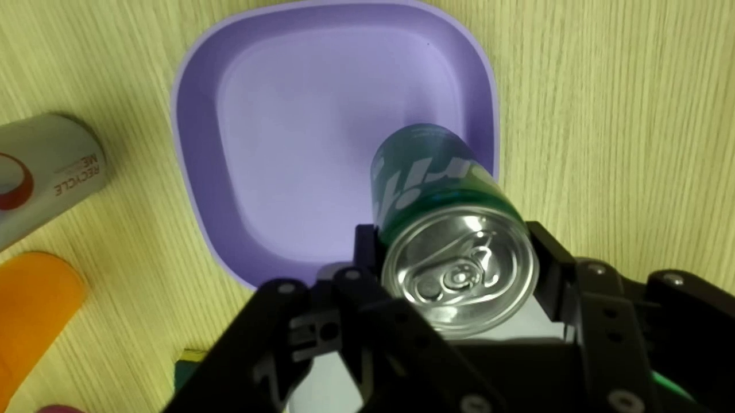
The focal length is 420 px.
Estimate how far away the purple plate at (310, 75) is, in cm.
23.3
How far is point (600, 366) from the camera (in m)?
0.08
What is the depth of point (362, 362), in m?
0.11
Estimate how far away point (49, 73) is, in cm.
25.2
